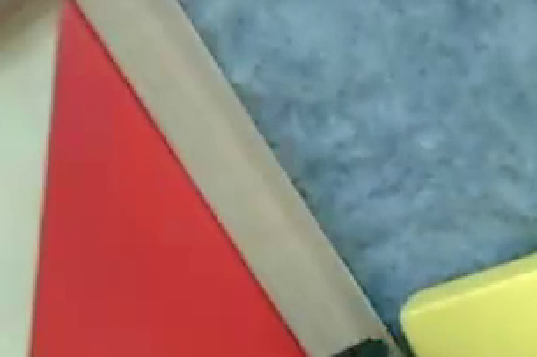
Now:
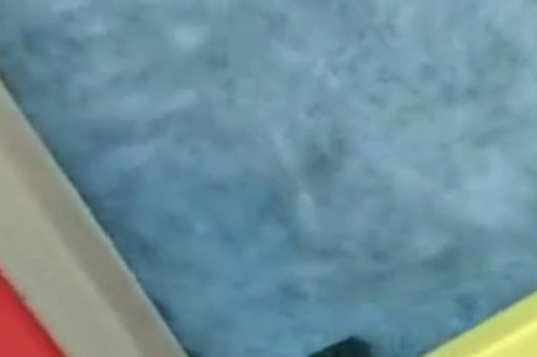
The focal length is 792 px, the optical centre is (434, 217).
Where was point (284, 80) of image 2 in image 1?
[498, 174]
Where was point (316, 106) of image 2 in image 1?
[525, 194]
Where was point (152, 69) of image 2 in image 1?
[395, 176]
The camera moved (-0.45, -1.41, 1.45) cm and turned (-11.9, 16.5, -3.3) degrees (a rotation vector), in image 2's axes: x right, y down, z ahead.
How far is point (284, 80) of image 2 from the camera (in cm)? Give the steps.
Same point in image 1: (498, 174)
Lens distortion: small
Without the rotation = (498, 174) rotated by (11.9, -16.5, 3.3) degrees = (272, -2)
Parallax in y = -2 − 80 = -82 px
Pixels from centre = -2 − 217 = -219 px
Depth = (focal length × move down − pixels from centre × move ahead) / parallax = (792 × (-1.41) − (-219) × 1.45) / (-82) = (-1116.72 − (-317.55)) / (-82) = -799.17 / (-82) = 9.7 cm
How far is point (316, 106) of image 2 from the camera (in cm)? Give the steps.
Same point in image 1: (525, 194)
Lens distortion: small
Without the rotation = (525, 194) rotated by (11.9, -16.5, 3.3) degrees = (300, 23)
Parallax in y = 23 − 106 = -83 px
Pixels from centre = 23 − 217 = -194 px
Depth = (focal length × move down − pixels from centre × move ahead) / parallax = (792 × (-1.41) − (-194) × 1.45) / (-83) = (-1116.72 − (-281.3)) / (-83) = -835.42 / (-83) = 10.1 cm
